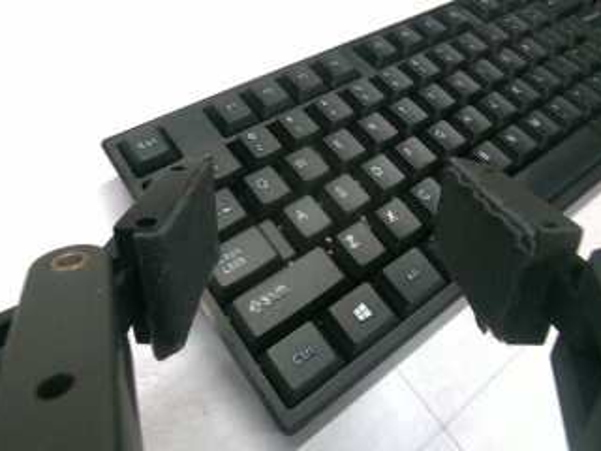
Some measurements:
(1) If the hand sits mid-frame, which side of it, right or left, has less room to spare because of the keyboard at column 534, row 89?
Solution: right
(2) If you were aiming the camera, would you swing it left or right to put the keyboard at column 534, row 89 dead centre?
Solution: right
